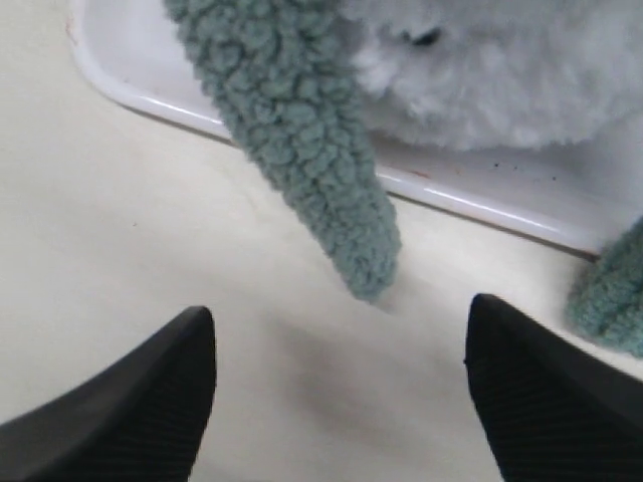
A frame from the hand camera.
Measured from the camera, the surface at (129,452) is 7.4 centimeters away.
The surface at (581,227) appears at a camera distance of 17.1 centimeters.
A string stretched from the surface at (481,349) to the surface at (480,282) would measure 6.9 centimeters.
Relative to the camera, the surface at (480,282) sits at a depth of 17.5 centimeters.
Comparing the surface at (452,239) and the surface at (481,349), the smaller distance from the camera belongs to the surface at (481,349).
